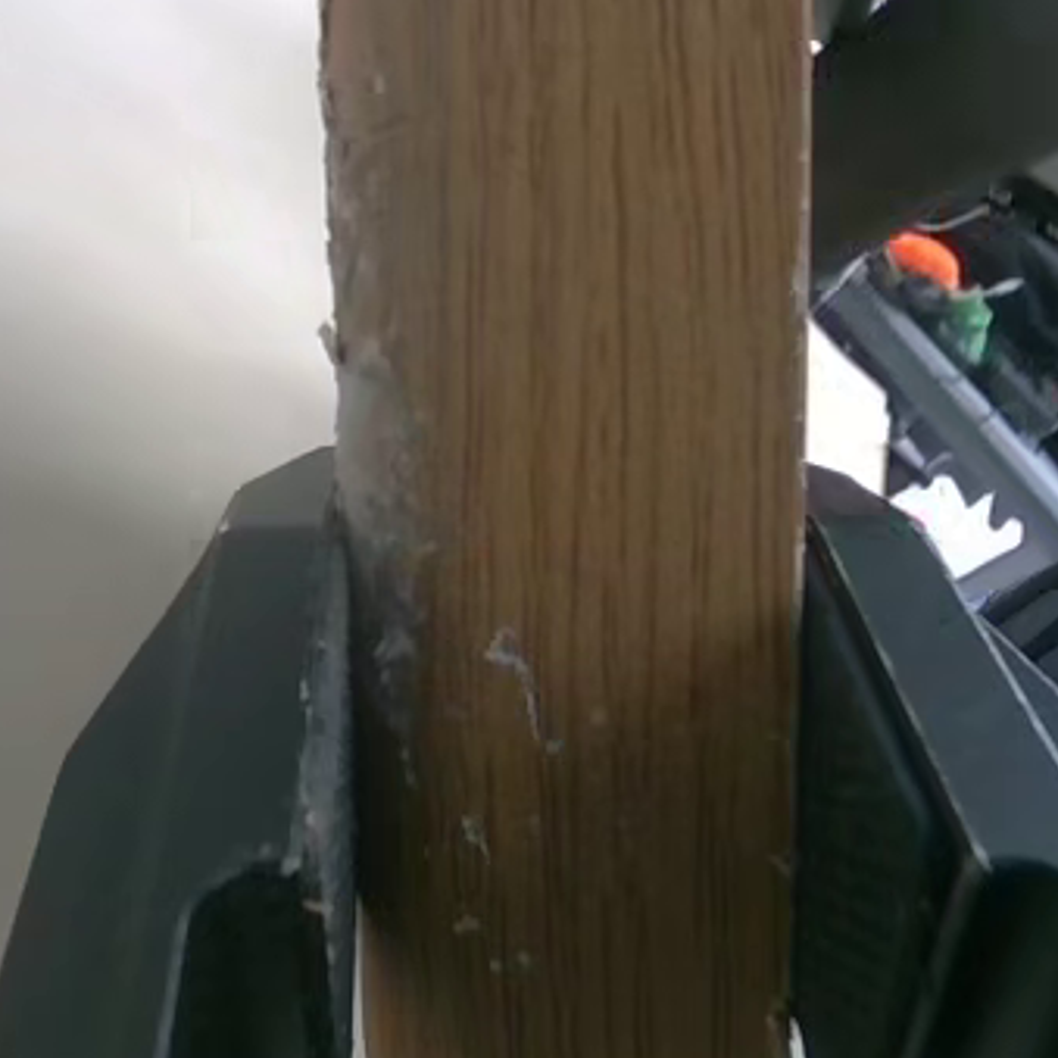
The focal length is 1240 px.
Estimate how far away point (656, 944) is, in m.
0.07
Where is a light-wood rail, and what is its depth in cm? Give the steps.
Pixel: (569, 419)
Edges: (338, 390), (803, 390)
Apparent span = 803 - 338 = 465 px
Physical span ≈ 2.6 cm
Depth = focal length * physical span / apparent span = 1240 * 2.6 / 465 = 6.9 cm
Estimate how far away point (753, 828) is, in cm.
6.8
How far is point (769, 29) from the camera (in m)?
0.07
